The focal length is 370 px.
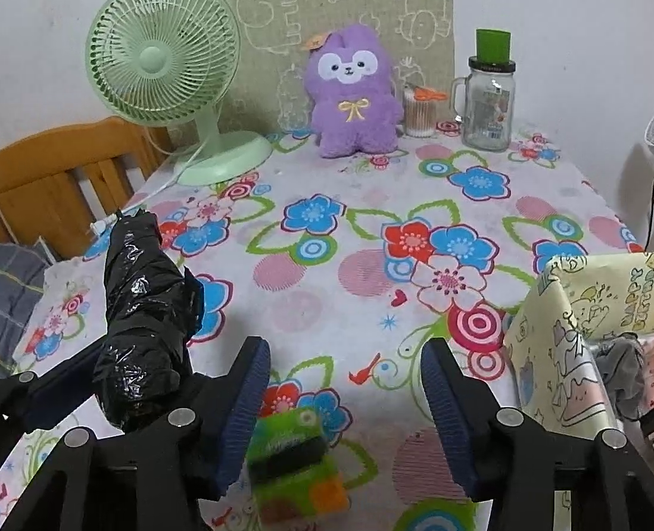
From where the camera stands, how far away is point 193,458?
71 millimetres

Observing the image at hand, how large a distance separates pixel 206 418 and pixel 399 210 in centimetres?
36.3

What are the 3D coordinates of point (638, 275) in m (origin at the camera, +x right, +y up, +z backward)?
(0.203, -0.008, -0.176)

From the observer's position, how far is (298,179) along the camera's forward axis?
1.631ft

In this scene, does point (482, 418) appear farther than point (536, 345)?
No

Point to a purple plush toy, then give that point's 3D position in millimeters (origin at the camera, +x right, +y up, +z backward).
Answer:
[354, 96], at (38, 243, -488)

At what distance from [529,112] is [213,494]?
2.430 ft

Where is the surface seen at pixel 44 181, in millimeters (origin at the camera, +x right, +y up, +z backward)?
(-706, 200, -695)

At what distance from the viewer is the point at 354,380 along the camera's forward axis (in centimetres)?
25.8

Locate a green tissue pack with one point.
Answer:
[295, 465]

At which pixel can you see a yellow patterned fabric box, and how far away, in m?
(575, 322), 0.149 m

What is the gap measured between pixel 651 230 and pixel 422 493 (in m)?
0.743

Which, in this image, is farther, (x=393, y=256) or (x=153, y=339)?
(x=393, y=256)

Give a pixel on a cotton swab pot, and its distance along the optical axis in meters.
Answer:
[420,111], 0.531 meters

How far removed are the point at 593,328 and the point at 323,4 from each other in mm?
592

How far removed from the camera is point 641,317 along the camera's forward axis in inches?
7.75

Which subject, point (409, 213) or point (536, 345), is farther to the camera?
point (409, 213)

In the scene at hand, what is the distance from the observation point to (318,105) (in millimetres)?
516

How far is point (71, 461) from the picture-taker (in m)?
0.059

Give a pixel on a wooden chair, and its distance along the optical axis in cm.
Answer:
(50, 186), 70.7 cm

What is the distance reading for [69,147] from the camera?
0.640 m

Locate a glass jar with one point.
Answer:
[488, 108]

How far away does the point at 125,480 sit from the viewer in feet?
0.216
